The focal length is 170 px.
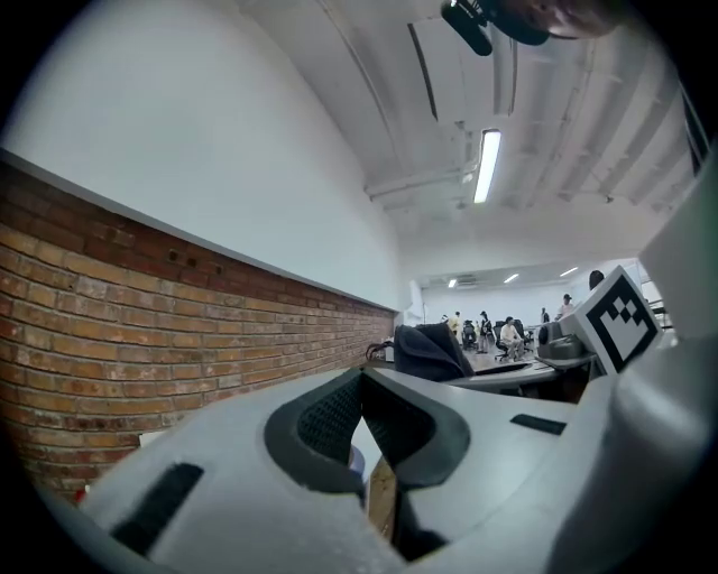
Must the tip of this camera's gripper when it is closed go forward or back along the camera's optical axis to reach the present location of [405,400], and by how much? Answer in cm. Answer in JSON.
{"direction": "back", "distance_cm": 4.6}

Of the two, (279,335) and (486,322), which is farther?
(486,322)

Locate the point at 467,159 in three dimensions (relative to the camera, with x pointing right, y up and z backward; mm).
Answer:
(1272, 1480, -1505)

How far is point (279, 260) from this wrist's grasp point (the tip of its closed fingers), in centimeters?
74.7

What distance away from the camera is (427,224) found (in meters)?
3.301

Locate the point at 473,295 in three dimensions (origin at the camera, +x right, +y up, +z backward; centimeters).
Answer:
(365.6, -28.7, -475.9)

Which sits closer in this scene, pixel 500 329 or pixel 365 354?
pixel 365 354

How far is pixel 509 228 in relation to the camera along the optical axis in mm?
2594

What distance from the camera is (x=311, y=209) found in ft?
3.192

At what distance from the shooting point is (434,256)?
3.202 metres

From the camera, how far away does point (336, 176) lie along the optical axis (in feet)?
4.227

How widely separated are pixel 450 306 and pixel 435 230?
9.428ft

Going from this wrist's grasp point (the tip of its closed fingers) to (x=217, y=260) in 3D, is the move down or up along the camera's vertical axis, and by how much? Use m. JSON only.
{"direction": "up", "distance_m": 0.160}

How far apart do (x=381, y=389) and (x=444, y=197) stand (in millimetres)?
2841

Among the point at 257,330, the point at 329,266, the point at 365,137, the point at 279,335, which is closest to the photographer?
the point at 257,330

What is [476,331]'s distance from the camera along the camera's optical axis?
15.485 ft

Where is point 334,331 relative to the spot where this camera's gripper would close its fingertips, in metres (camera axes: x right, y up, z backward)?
(-0.198, -0.315, -1.246)

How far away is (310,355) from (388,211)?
8.404 feet

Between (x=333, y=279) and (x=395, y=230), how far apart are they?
8.684ft

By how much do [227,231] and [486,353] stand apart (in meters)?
6.286

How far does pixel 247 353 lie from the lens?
2.188ft

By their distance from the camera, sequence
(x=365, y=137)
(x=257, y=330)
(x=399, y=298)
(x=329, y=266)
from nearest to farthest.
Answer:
(x=257, y=330) → (x=329, y=266) → (x=365, y=137) → (x=399, y=298)

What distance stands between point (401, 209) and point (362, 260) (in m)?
1.631

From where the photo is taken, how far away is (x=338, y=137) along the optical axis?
1397 mm

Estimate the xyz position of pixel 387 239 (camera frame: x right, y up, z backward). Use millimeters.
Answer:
(476, 760, -2663)

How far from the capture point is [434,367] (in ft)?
0.440

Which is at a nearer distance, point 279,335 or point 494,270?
point 279,335
